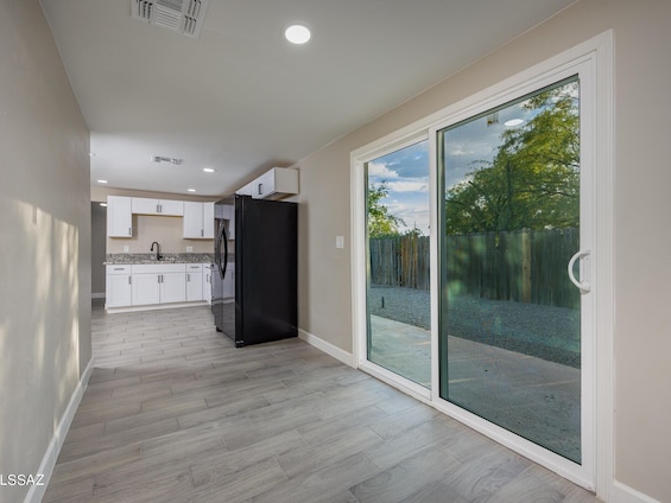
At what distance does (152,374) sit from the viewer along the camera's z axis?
2799 mm

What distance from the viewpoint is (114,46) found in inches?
69.1

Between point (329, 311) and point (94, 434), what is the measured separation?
2.28m

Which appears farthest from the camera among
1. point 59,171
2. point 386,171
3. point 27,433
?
point 386,171

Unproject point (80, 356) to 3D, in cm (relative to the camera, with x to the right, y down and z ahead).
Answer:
(-210, 86, 237)

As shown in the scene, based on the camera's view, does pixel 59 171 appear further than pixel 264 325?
No

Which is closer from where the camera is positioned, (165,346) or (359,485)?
(359,485)

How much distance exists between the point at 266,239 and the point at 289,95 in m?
1.93

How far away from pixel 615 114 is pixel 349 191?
2.07 meters

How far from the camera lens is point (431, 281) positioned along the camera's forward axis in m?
2.36

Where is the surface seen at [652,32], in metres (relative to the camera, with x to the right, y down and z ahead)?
(1.34, -0.93, 1.36)

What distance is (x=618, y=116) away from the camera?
4.78 ft

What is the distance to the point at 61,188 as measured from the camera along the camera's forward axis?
1.84 metres

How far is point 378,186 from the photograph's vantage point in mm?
3011

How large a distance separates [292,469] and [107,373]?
7.48 feet

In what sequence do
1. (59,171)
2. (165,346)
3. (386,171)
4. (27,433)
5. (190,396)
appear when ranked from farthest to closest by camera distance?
(165,346), (386,171), (190,396), (59,171), (27,433)

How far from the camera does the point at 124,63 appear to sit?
6.29ft

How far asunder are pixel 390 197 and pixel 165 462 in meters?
2.56

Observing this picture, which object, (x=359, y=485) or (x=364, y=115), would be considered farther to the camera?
(x=364, y=115)

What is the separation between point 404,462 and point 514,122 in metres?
2.10

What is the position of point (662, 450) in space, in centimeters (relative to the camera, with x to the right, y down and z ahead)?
(136, 83, 135)

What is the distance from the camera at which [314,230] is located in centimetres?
383

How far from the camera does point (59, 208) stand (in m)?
1.82
